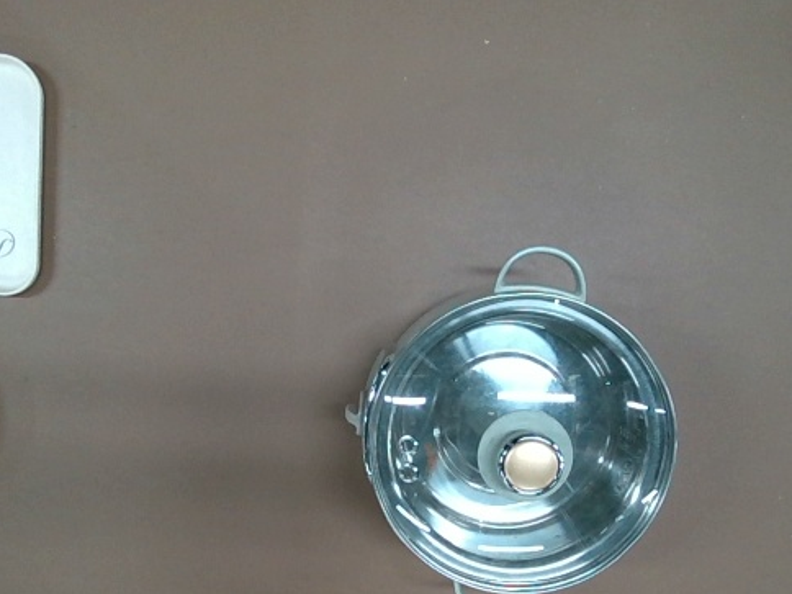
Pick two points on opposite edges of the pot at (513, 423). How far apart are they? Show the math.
Physical size ~ 23.9 cm
Edges: (393, 528), (644, 349)
Apparent size = sqrt((644 - 393)**2 + (528 - 349)**2) = 308 px
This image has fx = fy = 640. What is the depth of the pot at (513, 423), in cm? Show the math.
Distance from the camera = focal length * physical size / apparent size = 640 * 23.9 / 308 = 49.7 cm
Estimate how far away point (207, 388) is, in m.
0.626
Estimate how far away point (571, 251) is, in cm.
60.1
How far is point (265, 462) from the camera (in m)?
0.635
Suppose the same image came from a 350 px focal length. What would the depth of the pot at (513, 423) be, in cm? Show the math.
Distance from the camera = focal length * physical size / apparent size = 350 * 23.9 / 308 = 27.2 cm
